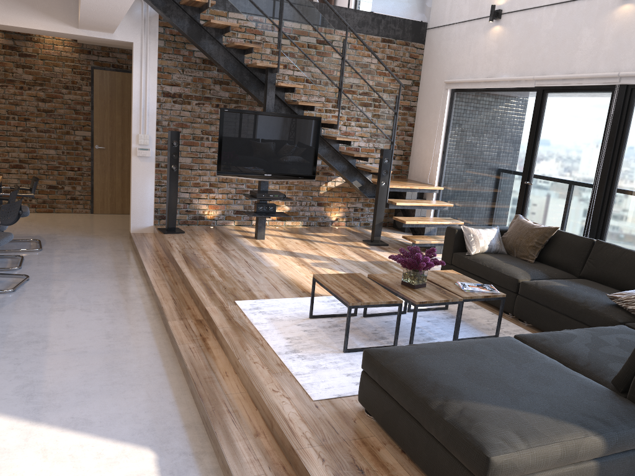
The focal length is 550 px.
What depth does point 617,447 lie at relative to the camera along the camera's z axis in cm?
229

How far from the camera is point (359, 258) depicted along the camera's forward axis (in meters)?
6.24

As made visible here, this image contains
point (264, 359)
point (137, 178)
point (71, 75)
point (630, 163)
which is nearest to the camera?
point (264, 359)

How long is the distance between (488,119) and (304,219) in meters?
2.77

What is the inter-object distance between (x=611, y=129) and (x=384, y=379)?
3.89m

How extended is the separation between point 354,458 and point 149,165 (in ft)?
17.0

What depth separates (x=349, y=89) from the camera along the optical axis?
6.51 meters

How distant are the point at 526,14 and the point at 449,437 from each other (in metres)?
5.40

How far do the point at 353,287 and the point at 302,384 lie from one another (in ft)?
3.16

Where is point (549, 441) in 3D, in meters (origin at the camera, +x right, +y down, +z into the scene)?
(0.91, 0.77, 2.16)

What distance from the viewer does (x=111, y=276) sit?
542 cm

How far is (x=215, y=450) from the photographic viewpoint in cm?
277

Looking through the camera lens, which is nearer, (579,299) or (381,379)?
(381,379)

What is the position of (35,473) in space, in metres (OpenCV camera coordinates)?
(-1.29, 1.04, 2.51)

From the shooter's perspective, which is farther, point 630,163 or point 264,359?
point 630,163

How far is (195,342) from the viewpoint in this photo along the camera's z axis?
12.6ft

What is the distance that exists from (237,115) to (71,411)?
3.87 meters

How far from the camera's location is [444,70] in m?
7.41

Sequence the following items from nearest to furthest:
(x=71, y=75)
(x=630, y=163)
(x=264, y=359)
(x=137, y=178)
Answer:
1. (x=264, y=359)
2. (x=630, y=163)
3. (x=137, y=178)
4. (x=71, y=75)

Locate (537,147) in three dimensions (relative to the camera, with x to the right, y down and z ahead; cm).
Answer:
(242, -109, 606)

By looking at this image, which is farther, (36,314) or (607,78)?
(607,78)

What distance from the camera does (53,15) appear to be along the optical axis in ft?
19.6

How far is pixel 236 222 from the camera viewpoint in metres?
7.37
